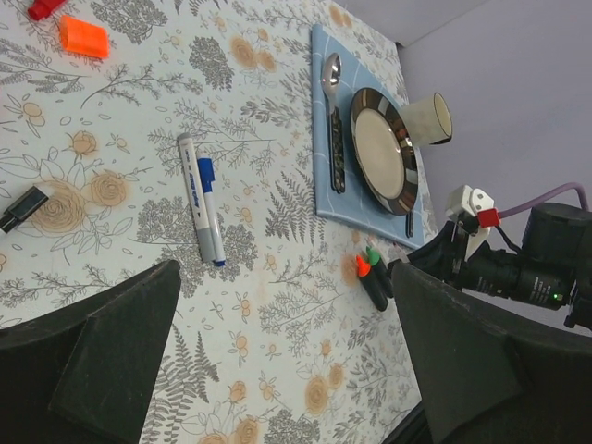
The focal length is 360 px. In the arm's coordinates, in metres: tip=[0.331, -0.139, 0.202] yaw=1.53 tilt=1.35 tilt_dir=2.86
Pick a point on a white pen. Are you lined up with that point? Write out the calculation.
White pen: at (186, 142)
Going straight down, the gripper lands at: (103, 308)
Offset right in the image ≈ 0.039 m
Offset up in the image ≈ 0.155 m
Image right, in the arm's axes = (cos(yaw), sin(yaw)) = (cos(1.53), sin(1.53)) = (0.041, 0.999)
Image up, in the arm's axes = (-sin(yaw), cos(yaw)) = (-0.999, 0.041)
Move = offset right × image right + offset up × image up = 0.039 × (0.041, 0.999) + 0.155 × (-0.999, 0.041) = (-0.153, 0.045) m
Goal = tip + move = (0.331, -0.139) + (-0.153, 0.045) = (0.178, -0.094) m
Length of the move = √((-0.153)² + 0.045²) = 0.159 m
Lined up (within 0.02 m)? 0.159 ≥ 0.02, so no
